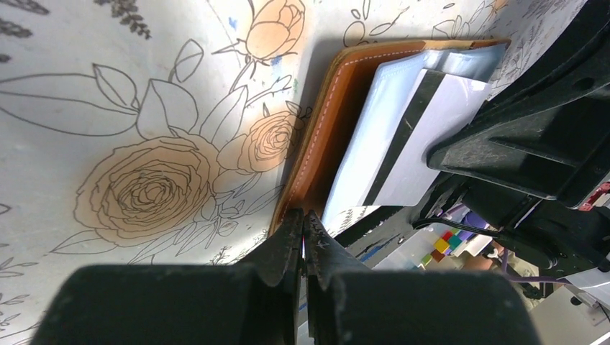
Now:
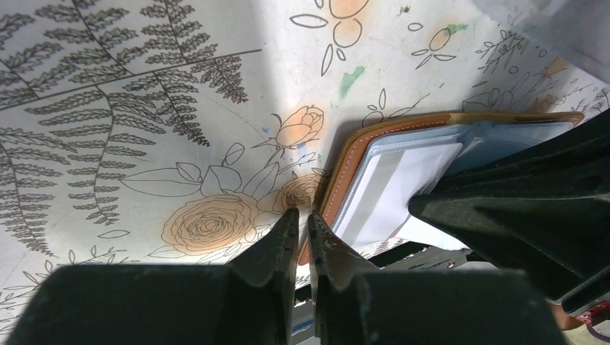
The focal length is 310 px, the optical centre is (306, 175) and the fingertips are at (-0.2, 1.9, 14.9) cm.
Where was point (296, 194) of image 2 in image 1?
[266, 143]
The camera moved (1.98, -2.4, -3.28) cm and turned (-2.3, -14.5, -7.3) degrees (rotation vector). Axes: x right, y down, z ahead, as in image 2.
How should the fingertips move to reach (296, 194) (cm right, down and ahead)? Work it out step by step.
In image 1: (266, 143)
Lens distortion: small
With the camera's turn undone = (266, 143) rotated by (2.3, 14.5, 7.3) degrees = (350, 130)
Shift in y = 130 − 194 = -64 px
Pixels from centre = 130 − 175 = -45 px
Depth = (focal length × move down − pixels from centre × move ahead) / shift = (310 × (-2.4) − (-45) × (-3.28)) / (-64) = (-744 − 147.6) / (-64) = -891.6 / (-64) = 13.9 cm
Right of the camera = (x − centre x) × depth / focal length = (296 − 306) × 13.9 / 310 = -0.4 cm
Down from the camera = (y − centre y) × depth / focal length = (194 − 175) × 13.9 / 310 = 0.9 cm
Offset = (right, down, depth) − fingertips = (-0.4, 0.9, 13.9) − (-0.2, 1.9, 14.9) = (-0.2, -1.0, -1.0) cm
Between the fingers? maybe
